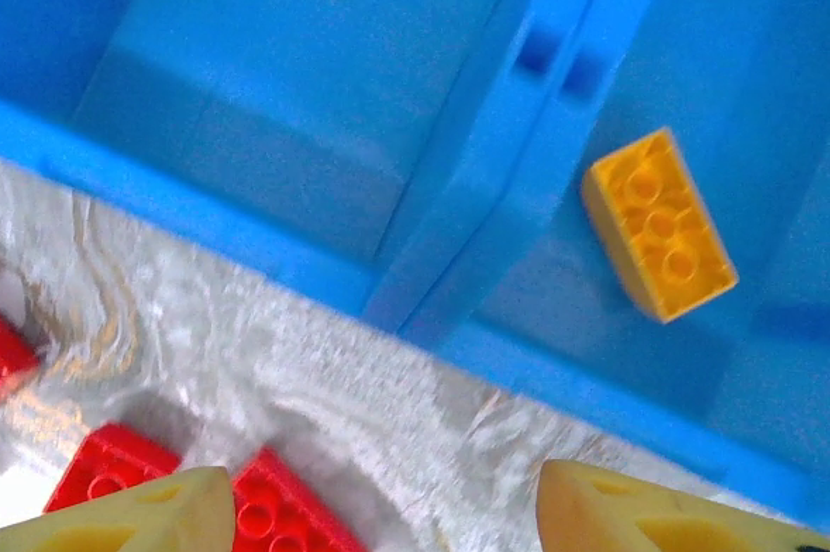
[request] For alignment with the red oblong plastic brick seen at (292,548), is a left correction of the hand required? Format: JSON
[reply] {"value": true}
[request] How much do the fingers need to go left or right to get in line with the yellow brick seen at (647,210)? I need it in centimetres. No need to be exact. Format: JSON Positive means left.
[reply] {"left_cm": -10}
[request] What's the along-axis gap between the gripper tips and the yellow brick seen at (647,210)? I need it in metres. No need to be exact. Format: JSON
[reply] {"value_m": 0.12}
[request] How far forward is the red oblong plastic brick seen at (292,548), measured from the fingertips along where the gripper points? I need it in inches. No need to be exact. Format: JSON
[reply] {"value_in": 3}
